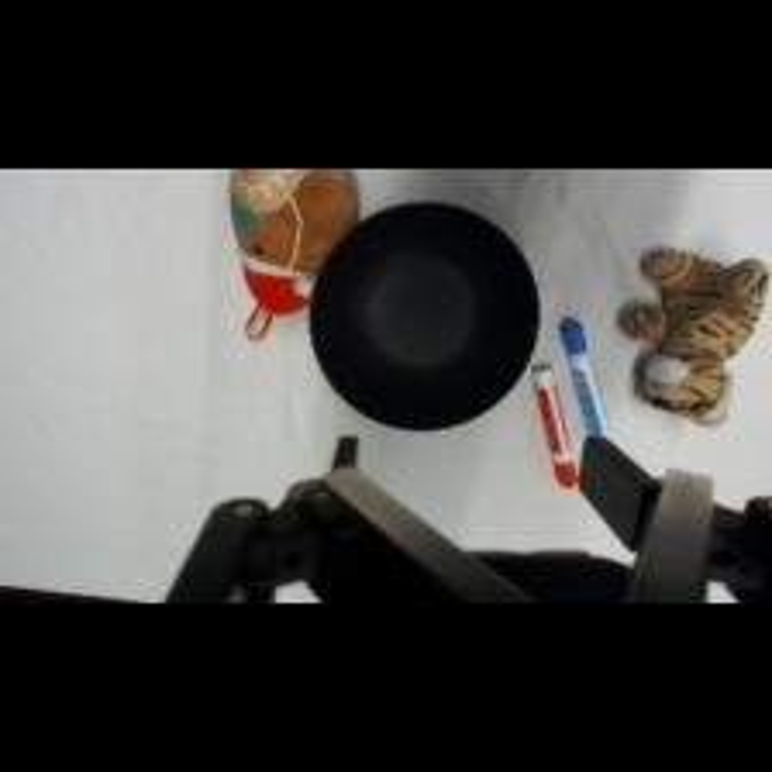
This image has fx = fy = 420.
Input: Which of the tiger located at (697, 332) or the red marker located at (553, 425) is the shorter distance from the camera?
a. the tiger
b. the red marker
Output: a
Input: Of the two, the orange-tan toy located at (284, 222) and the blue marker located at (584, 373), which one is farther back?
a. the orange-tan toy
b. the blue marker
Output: b
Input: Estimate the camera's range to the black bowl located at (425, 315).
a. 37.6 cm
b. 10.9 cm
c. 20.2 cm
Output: a
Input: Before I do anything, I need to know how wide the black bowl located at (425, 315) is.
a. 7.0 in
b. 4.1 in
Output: a
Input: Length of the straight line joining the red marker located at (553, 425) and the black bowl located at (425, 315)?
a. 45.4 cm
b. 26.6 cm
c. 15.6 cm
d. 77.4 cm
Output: c
